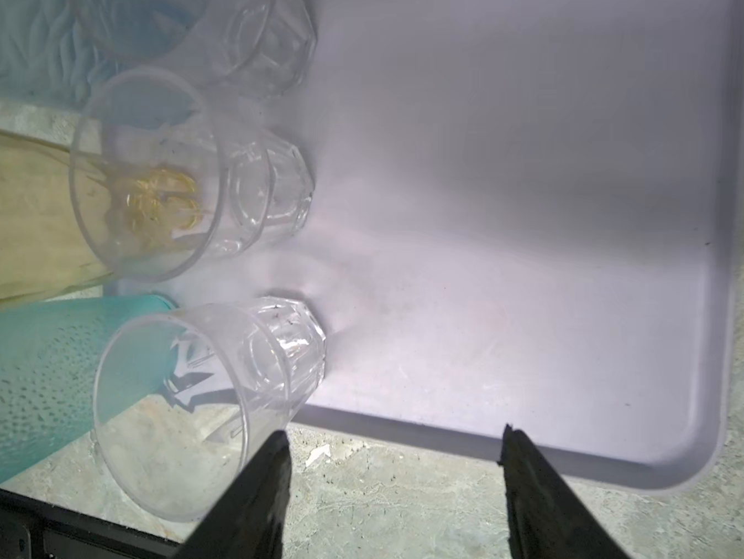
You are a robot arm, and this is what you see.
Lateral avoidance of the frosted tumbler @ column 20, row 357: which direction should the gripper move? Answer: right
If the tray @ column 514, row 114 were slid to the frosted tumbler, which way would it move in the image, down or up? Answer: down
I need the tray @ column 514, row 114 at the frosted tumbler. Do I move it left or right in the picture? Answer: left
